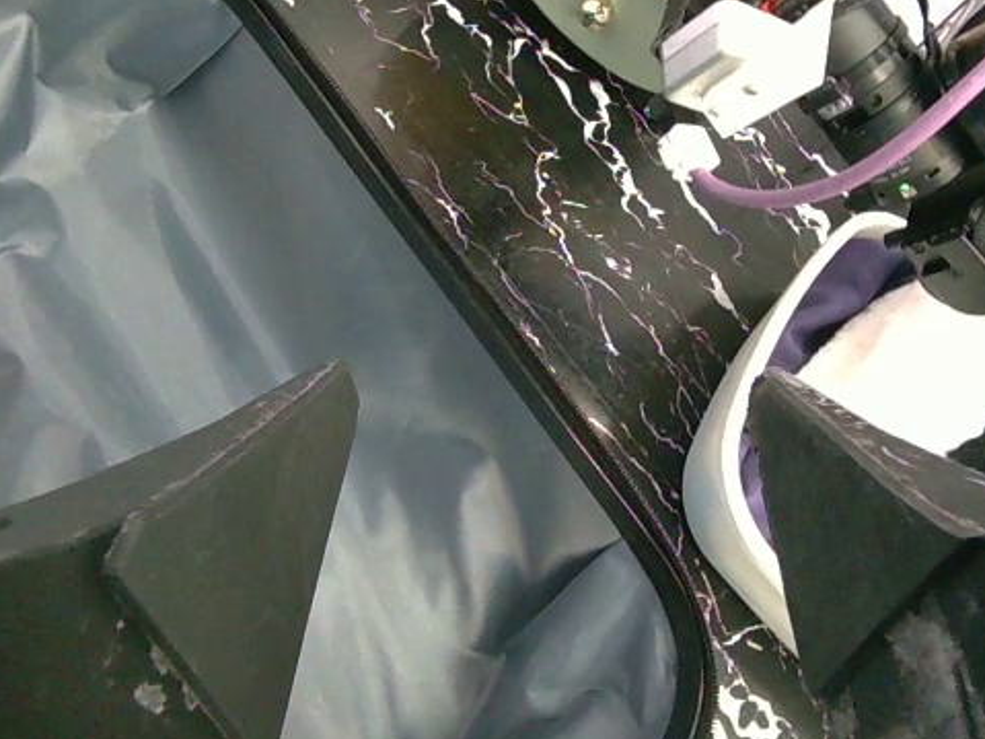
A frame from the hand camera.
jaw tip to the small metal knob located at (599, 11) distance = 40.1 centimetres
